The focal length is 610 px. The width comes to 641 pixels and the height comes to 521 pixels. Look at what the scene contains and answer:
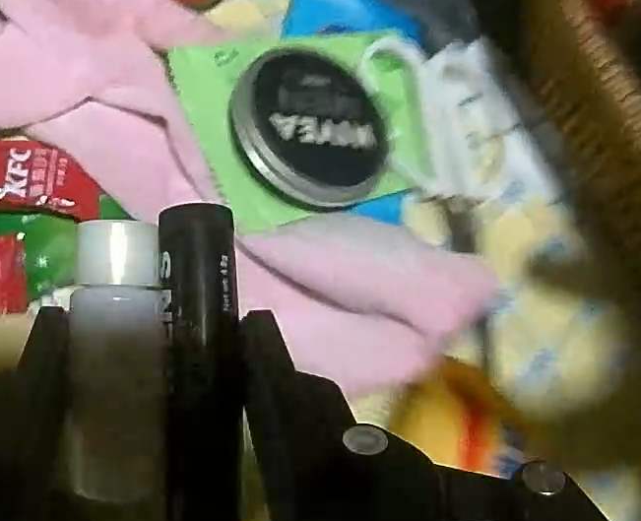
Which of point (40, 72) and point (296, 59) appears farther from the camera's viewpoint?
point (296, 59)

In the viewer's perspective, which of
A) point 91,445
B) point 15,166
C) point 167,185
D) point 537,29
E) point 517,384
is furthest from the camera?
point 537,29

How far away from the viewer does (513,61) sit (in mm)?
294

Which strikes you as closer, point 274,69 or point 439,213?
point 274,69

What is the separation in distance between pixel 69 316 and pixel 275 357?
0.041 metres

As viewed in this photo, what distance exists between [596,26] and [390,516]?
0.728ft

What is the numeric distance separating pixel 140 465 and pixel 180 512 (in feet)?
0.043

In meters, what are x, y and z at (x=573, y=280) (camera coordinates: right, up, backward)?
(0.112, -0.012, -0.252)

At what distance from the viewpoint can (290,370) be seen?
10.5 cm

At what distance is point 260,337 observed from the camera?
0.116 m

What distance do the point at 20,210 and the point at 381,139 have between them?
0.411ft

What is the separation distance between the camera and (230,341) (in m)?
0.118

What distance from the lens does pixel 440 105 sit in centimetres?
25.0

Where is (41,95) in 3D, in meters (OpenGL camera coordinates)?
(-0.092, 0.055, -0.181)

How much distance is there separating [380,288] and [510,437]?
0.222ft

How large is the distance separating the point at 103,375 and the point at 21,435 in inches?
1.26

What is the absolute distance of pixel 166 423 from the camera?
0.369ft

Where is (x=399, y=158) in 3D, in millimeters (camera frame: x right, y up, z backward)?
(31, 38, -231)

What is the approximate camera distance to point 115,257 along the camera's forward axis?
0.115 m

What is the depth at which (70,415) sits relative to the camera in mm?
106

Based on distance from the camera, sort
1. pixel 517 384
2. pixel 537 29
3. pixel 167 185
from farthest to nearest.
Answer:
pixel 537 29 > pixel 517 384 > pixel 167 185

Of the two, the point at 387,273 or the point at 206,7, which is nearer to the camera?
the point at 387,273

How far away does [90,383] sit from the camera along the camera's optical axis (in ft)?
0.354
